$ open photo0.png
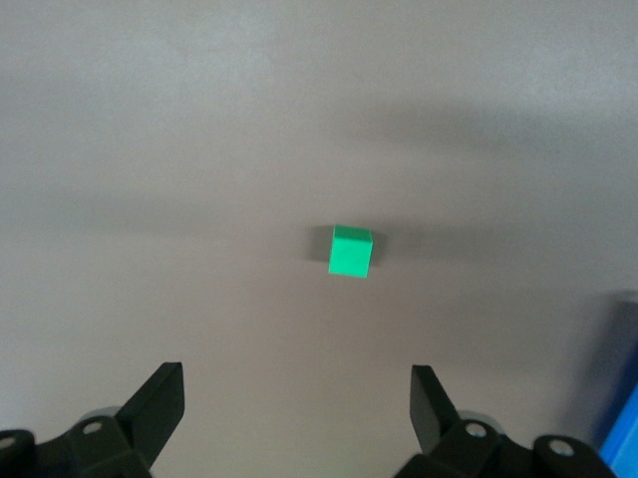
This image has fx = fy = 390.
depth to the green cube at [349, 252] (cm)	33
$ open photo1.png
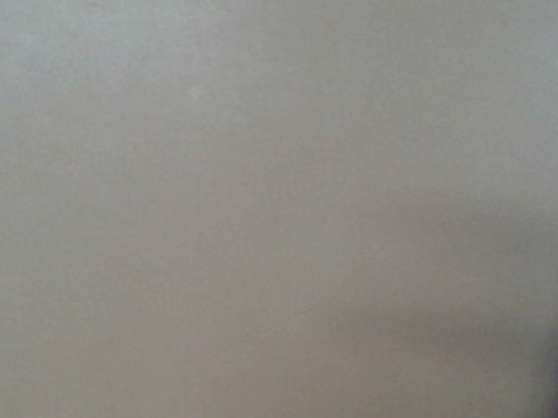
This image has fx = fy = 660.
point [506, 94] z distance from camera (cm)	56
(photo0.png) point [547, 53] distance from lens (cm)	30
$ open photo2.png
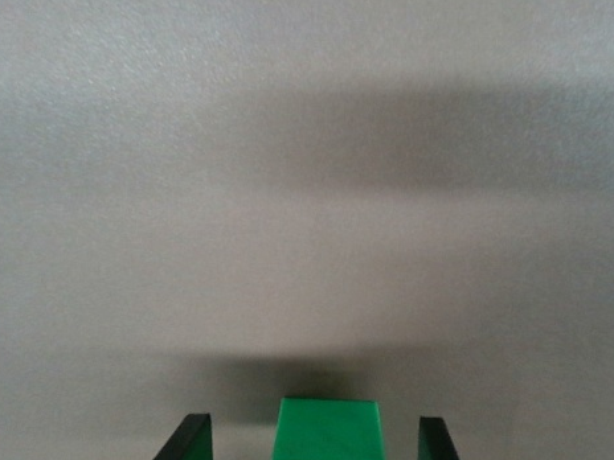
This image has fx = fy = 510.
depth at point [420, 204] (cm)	16
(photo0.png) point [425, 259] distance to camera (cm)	37
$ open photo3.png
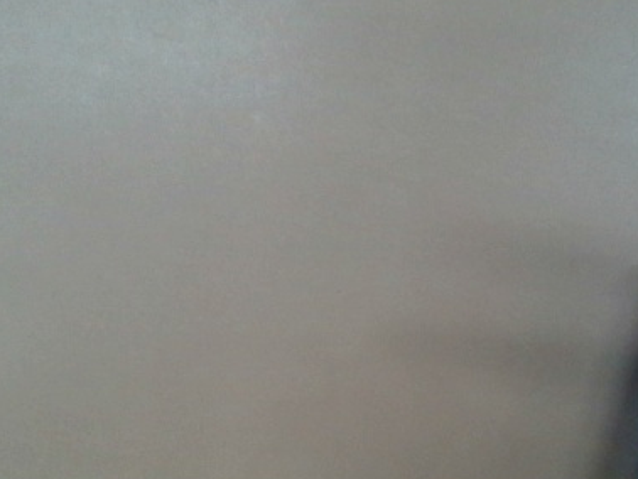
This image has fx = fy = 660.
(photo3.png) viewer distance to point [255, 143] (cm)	60
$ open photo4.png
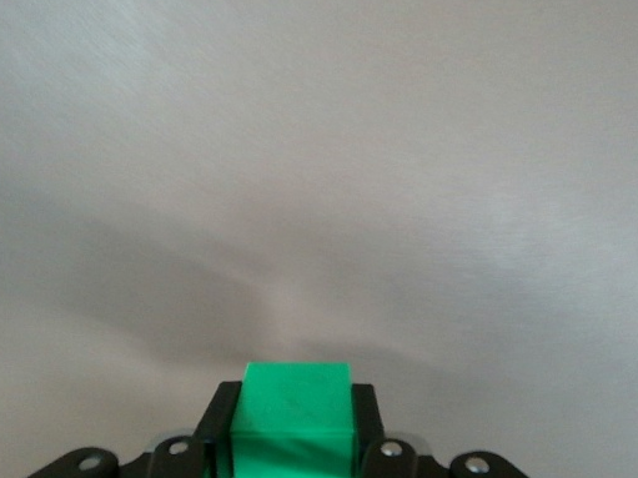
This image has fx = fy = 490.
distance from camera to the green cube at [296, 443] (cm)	13
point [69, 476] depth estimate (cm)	10
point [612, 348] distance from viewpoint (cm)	22
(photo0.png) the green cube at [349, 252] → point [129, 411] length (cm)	24
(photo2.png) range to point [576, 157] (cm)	15
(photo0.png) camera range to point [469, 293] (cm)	38
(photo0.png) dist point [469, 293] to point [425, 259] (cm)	6
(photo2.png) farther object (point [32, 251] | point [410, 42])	point [32, 251]
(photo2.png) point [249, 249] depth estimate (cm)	17
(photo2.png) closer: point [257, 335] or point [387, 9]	point [387, 9]
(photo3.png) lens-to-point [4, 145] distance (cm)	62
